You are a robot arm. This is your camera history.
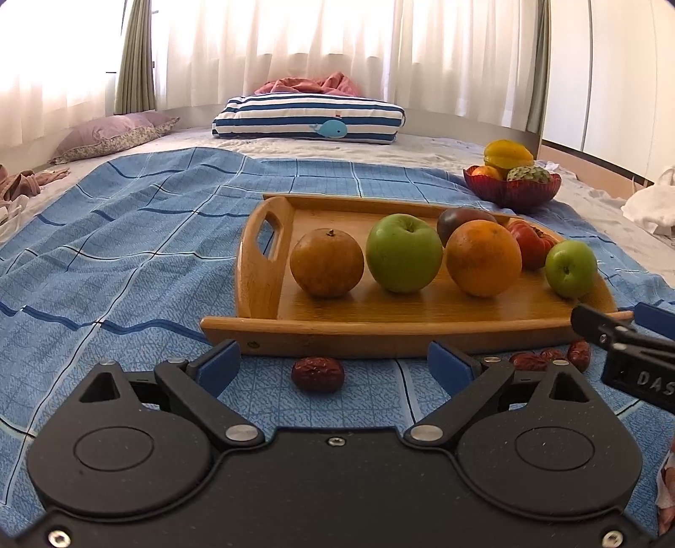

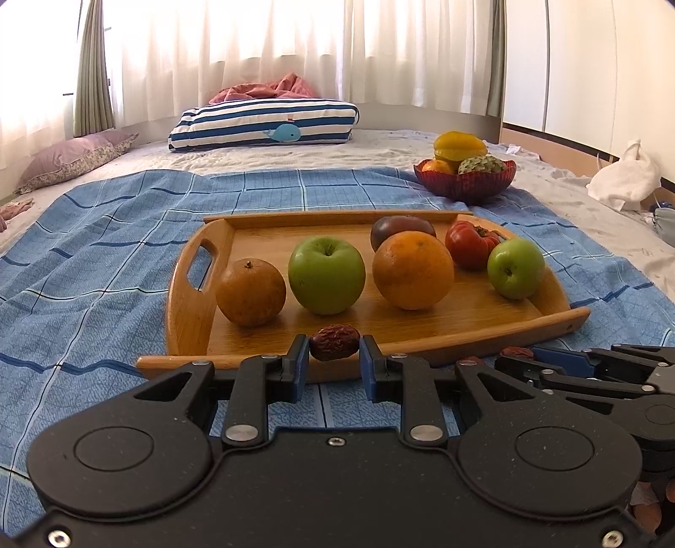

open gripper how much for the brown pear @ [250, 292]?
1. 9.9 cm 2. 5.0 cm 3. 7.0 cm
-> 2.
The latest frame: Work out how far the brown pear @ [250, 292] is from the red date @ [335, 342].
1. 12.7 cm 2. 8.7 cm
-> 2.
